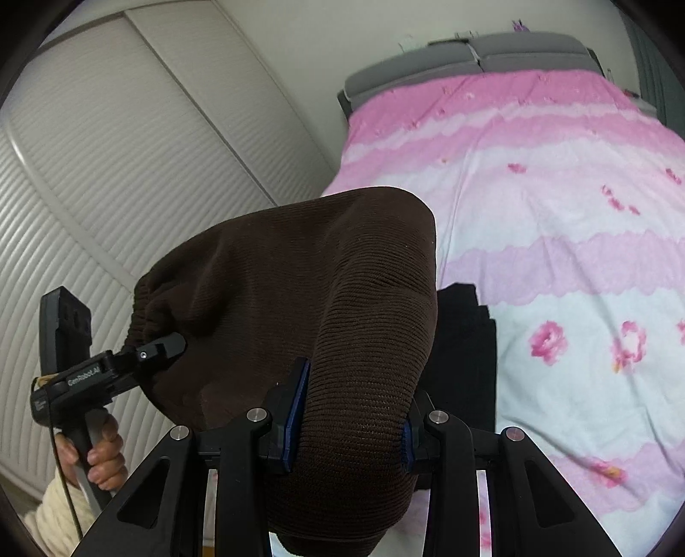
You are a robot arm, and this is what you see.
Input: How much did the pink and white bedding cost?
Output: The photo doesn't show a price, so I can't tell what the bedding cost.
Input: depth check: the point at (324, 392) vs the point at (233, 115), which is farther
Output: The point at (233, 115)
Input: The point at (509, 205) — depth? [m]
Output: 0.468 meters
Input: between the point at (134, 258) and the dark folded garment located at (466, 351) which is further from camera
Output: The point at (134, 258)
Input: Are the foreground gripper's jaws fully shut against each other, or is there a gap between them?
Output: There is a gap, filled by fabric.
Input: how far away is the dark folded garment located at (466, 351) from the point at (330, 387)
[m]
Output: 0.293 meters
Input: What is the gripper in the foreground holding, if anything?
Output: It is holding a dark brown, ribbed piece of fabric that looks like clothing.
